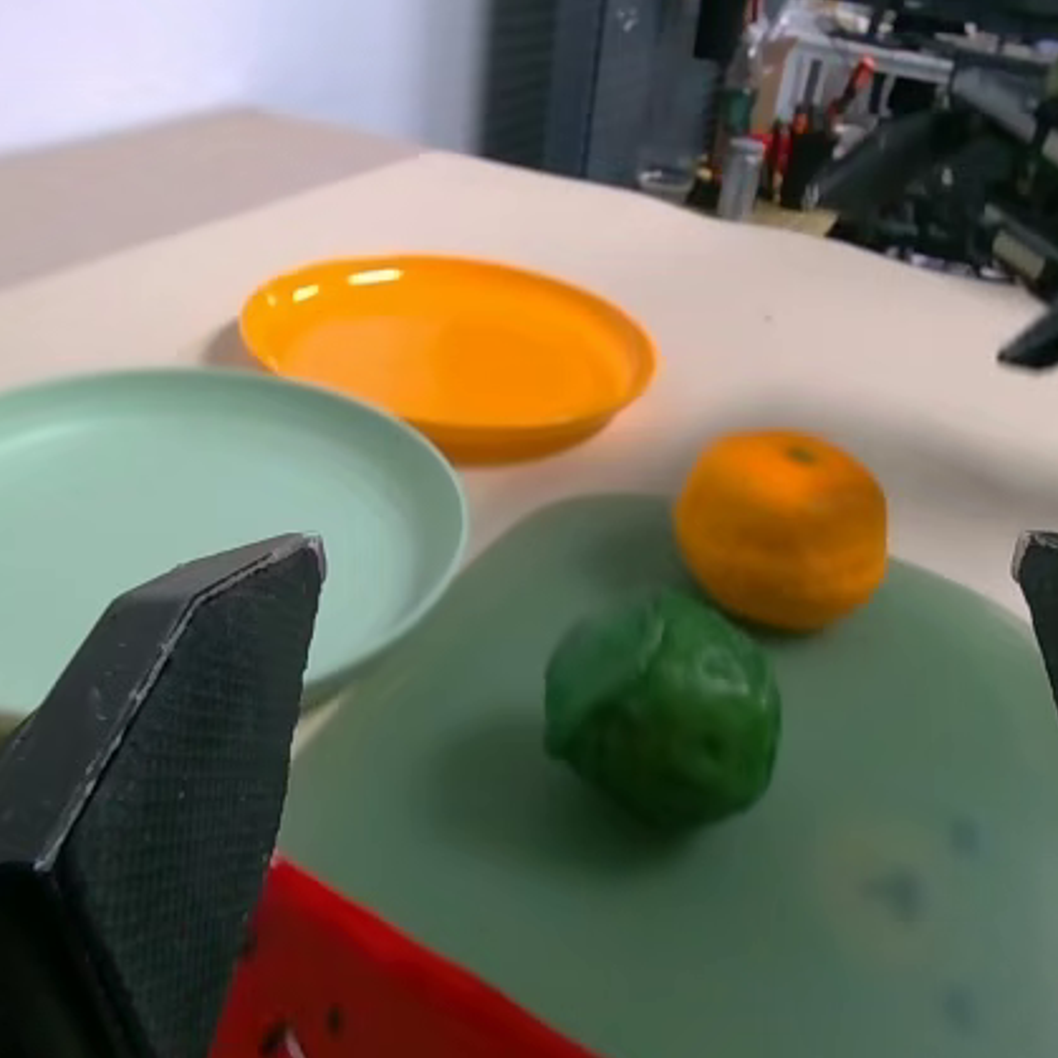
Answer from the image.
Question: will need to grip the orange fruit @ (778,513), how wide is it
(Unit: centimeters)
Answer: Around 6.8 centimeters.

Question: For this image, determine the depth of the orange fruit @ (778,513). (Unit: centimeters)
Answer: Around 30.9 centimeters.

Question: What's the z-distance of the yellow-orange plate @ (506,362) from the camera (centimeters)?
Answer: Around 49.5 centimeters.

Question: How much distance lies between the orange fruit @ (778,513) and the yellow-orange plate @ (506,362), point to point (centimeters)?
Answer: Around 22.2 centimeters.

